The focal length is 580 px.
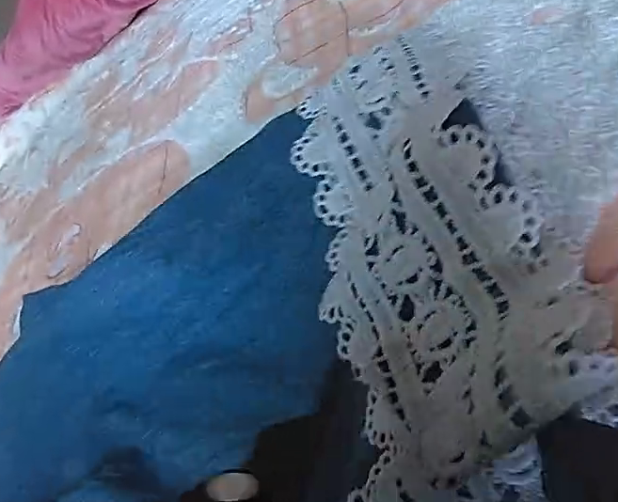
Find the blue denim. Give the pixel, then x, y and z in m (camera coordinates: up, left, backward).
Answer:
[184, 295], at (-0.019, 0.054, -0.243)

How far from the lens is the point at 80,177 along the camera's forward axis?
50.4 centimetres

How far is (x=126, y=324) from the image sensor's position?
259 millimetres

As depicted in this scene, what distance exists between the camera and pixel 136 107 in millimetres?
512

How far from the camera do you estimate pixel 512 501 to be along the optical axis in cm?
11.7

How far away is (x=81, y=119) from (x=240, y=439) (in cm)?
55.7

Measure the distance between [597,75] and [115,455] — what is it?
23.9 centimetres

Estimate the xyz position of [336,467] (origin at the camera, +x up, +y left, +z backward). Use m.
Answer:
(-0.038, -0.004, -0.097)

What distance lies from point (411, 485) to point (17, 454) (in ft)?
0.780

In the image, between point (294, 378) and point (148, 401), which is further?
point (148, 401)

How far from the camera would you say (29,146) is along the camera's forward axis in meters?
0.758

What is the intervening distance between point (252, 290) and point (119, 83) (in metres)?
0.491

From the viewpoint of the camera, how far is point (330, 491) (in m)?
0.091

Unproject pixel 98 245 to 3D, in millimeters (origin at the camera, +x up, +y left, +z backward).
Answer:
(3, 149, -387)

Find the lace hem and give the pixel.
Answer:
[450,295]

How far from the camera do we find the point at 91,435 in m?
0.242

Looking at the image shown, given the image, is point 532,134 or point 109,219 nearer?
point 532,134

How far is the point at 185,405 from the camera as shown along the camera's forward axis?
0.215 m

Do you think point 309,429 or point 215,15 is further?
point 215,15
